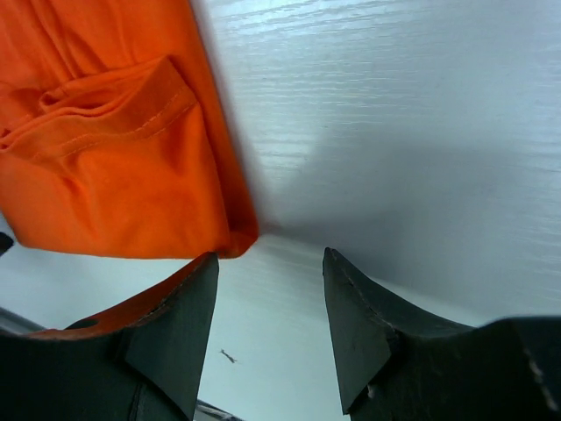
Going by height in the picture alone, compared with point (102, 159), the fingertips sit lower.
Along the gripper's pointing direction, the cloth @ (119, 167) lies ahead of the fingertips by 0.04 metres.
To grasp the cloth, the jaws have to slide left.
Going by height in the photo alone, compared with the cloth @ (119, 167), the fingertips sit lower.
